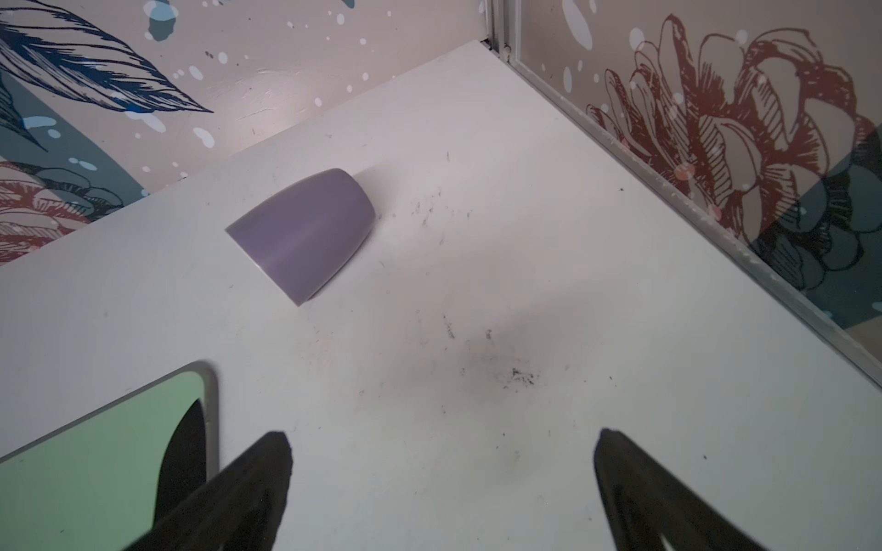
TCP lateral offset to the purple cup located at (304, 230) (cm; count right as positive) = -11
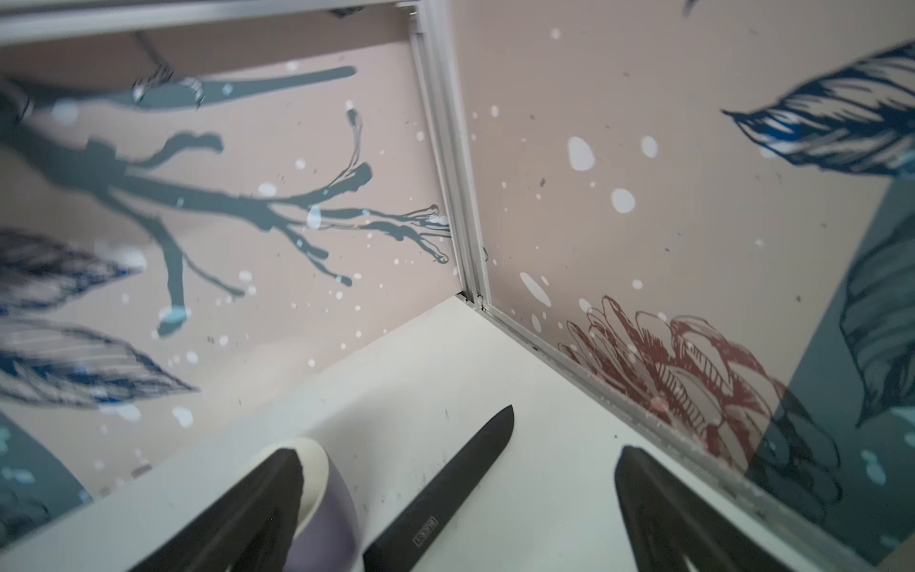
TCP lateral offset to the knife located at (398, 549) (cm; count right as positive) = -5
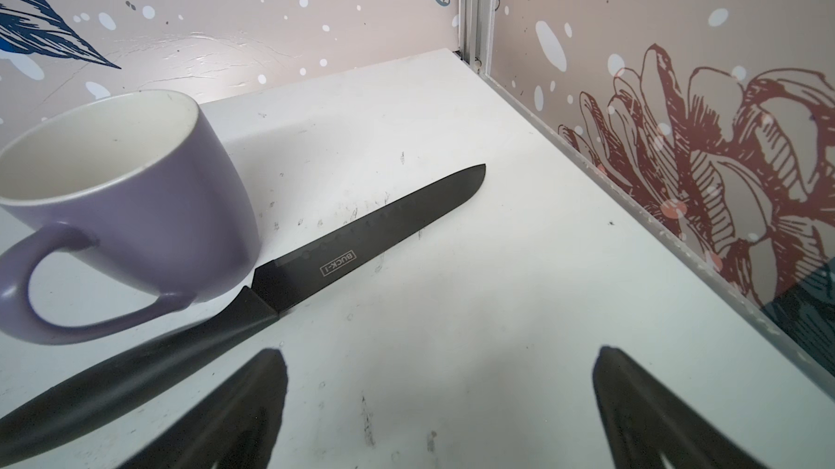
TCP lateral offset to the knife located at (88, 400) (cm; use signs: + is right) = -18
